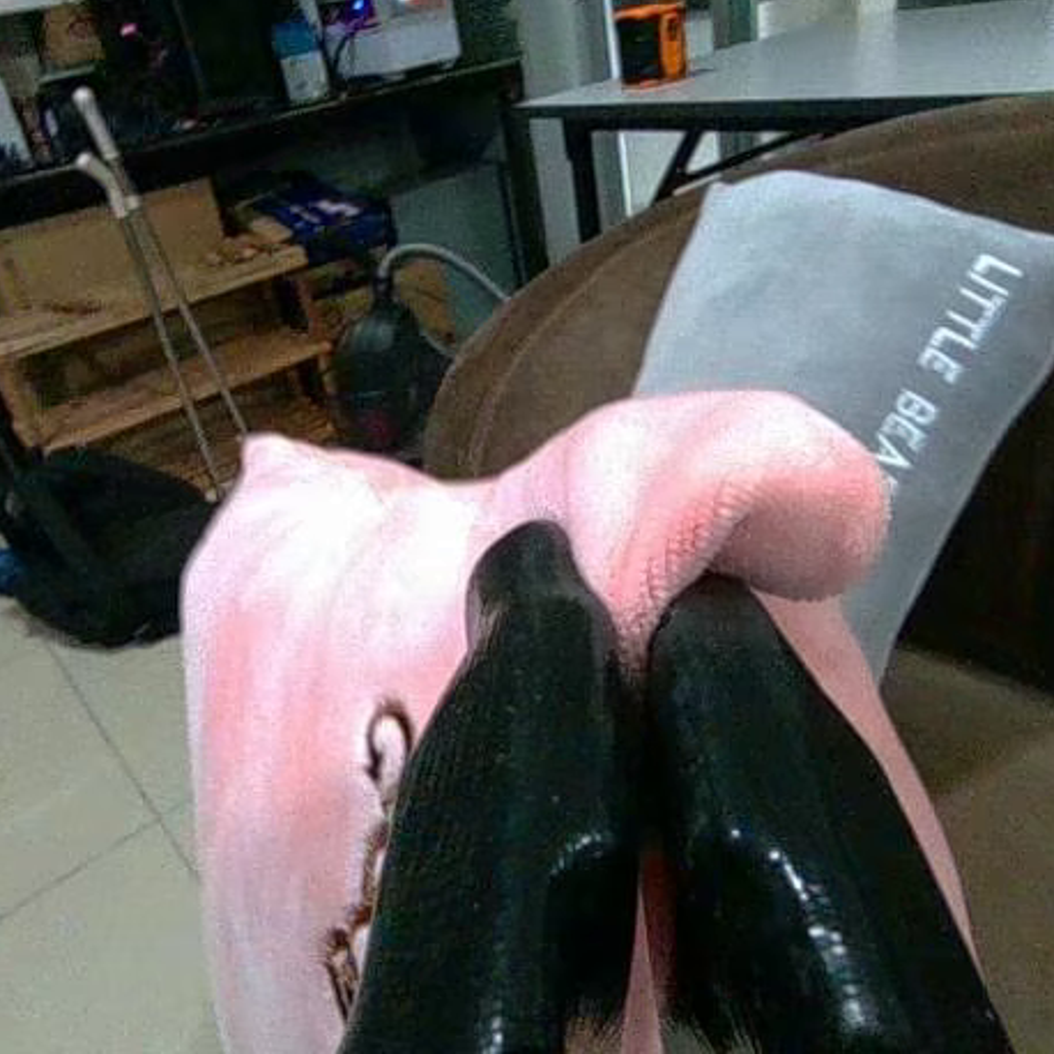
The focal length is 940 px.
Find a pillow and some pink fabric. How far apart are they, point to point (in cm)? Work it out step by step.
Pillow: at (910, 316), depth ≈ 51.6 cm
Pink fabric: at (327, 576), depth ≈ 17.5 cm
Offset across the image ≈ 27.3 cm
Depth offset = 51.6 - 17.5 = 34.1 cm
Distance = √(offset across the image² + depth offset²) = √(27.3² + 34.1²) = 43.7 cm
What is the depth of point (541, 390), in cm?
68.4
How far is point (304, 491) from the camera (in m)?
0.23
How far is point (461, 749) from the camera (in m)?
0.06
